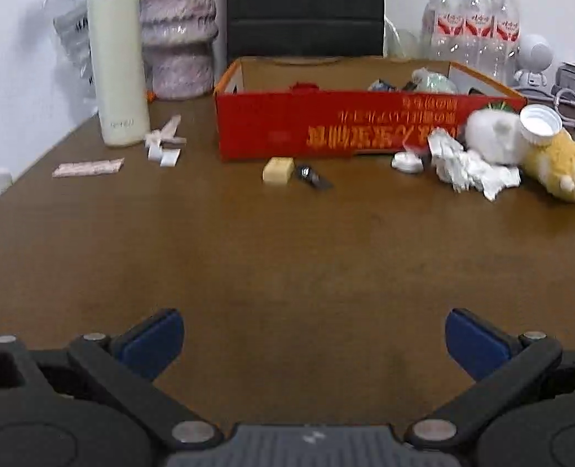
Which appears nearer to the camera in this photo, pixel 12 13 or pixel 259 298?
pixel 259 298

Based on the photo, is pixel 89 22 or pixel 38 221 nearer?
pixel 38 221

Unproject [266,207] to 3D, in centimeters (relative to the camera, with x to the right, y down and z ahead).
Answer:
(-1.7, -2.1, 32.9)

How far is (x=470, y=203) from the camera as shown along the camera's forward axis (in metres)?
0.323

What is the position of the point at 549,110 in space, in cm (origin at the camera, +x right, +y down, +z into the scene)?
(23.9, -11.1, 31.1)

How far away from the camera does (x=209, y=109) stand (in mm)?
587

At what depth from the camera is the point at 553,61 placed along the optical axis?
2.316 ft

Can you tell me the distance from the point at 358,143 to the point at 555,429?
36.9cm

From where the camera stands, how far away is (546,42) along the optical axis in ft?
2.086

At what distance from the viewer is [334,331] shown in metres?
0.214

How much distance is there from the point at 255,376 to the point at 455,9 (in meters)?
0.733

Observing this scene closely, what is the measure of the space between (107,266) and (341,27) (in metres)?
0.520

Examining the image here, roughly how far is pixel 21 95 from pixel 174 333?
87.6 cm

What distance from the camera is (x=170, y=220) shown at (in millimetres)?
314

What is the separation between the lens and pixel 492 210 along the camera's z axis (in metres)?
0.313

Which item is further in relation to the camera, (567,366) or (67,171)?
(67,171)

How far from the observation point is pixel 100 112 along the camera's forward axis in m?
0.449

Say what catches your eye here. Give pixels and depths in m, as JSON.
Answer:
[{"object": "small dark clip", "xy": [312, 177], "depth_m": 0.354}, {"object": "small white cap", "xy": [407, 161], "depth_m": 0.376}, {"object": "red cardboard box", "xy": [345, 130], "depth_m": 0.388}, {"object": "yellow-and-white plush toy", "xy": [558, 166], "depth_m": 0.297}, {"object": "tan eraser", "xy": [277, 170], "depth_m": 0.362}, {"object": "white open jar", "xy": [541, 124], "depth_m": 0.306}]
